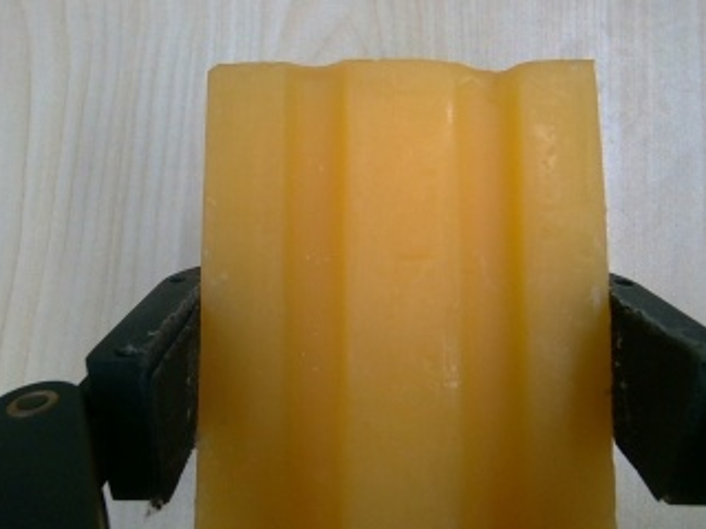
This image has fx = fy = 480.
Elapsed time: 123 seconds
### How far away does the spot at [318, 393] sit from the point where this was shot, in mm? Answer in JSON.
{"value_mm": 74}

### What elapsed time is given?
123 seconds

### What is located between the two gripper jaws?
A yellow-orange grooved block is between the two jaws.

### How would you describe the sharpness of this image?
The image is somewhat soft, with fine detail slightly blurred.

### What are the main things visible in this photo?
Yellow-orange grooved object, black gripper jaws, light wood-grain surface

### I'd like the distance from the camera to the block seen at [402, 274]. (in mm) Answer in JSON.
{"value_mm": 74}

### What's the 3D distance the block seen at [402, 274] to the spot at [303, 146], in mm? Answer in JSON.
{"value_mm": 26}

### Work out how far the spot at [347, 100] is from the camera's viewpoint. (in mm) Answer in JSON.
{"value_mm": 77}

